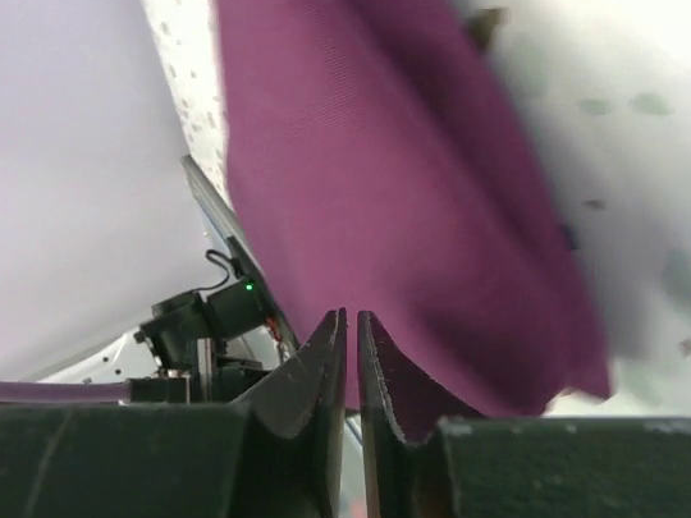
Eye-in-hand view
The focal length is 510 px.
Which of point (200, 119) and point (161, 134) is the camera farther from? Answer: point (161, 134)
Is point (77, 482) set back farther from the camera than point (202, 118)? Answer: Nope.
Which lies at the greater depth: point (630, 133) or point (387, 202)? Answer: point (387, 202)
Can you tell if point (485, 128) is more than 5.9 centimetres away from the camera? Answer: Yep.
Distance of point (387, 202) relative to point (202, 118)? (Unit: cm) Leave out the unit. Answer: 46.2
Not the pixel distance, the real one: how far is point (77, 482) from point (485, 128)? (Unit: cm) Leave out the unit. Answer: 12.9
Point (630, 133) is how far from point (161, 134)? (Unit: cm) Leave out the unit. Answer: 72.2
